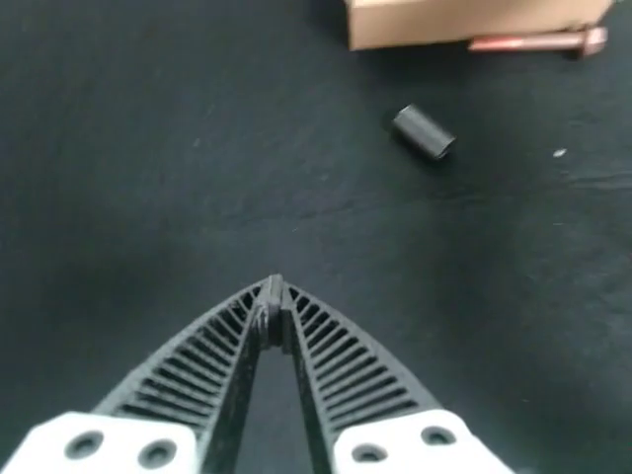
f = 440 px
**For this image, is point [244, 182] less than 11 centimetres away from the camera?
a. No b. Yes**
a.

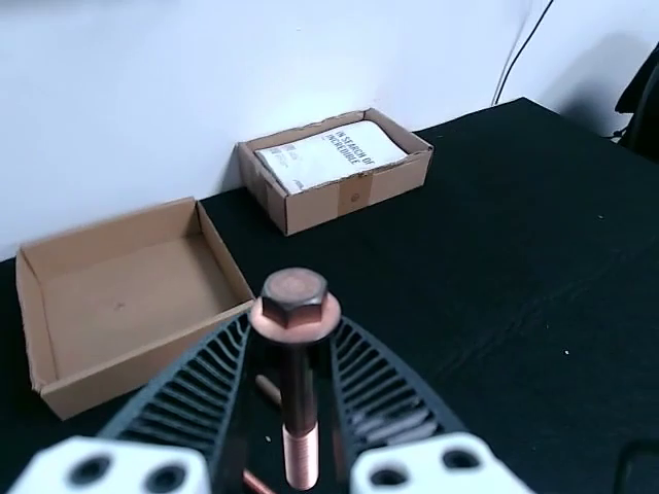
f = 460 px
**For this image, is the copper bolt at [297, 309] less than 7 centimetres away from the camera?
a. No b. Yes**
a.

